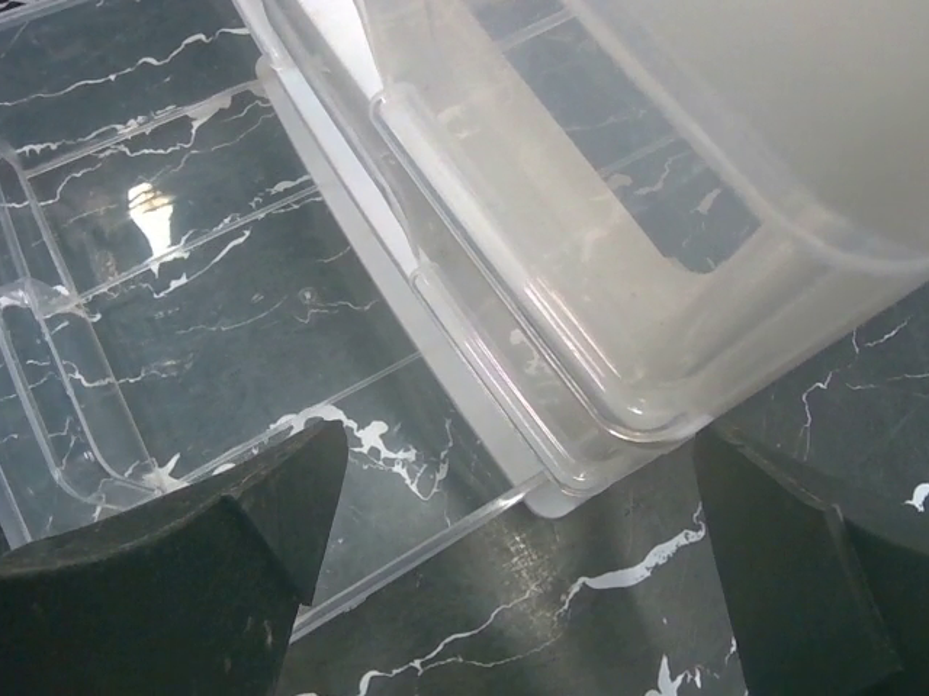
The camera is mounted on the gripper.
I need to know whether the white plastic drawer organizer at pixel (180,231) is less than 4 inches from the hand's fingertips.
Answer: No.
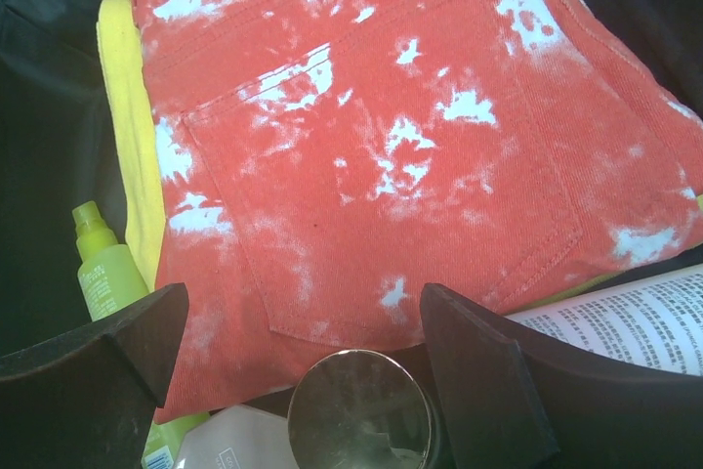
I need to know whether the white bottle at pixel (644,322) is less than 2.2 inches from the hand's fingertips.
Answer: No.
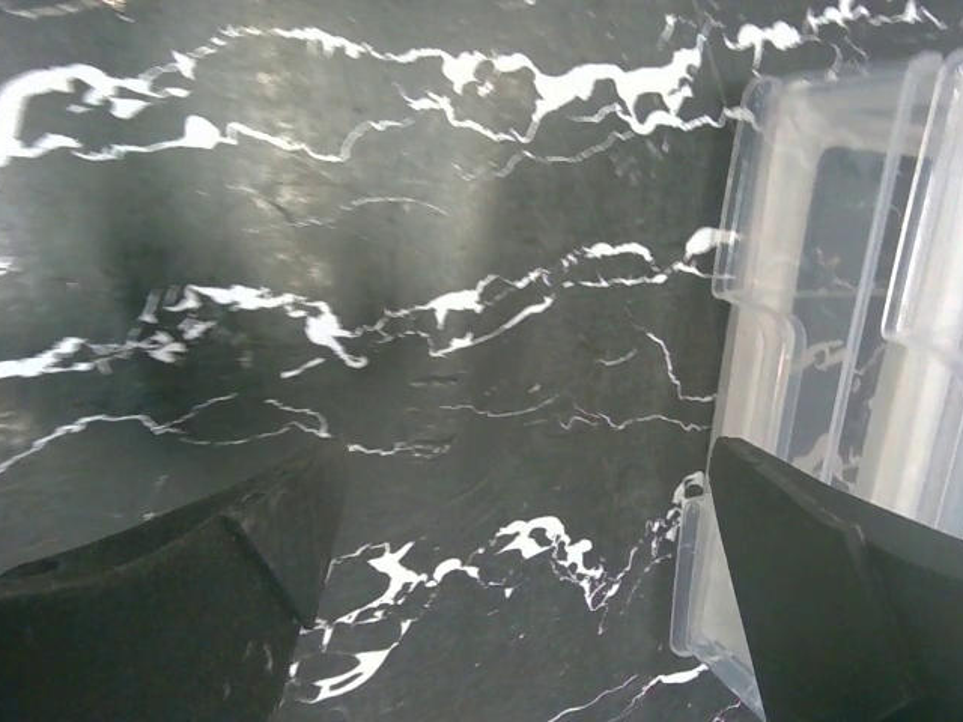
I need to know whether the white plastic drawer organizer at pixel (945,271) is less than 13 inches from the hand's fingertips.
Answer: Yes.
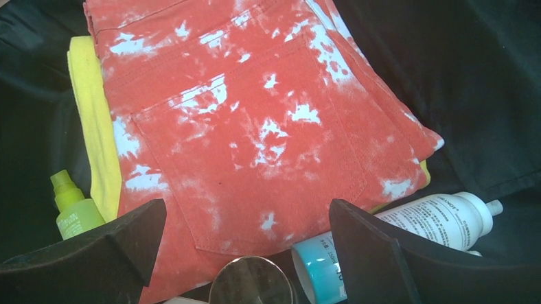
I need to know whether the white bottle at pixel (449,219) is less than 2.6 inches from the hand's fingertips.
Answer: No.
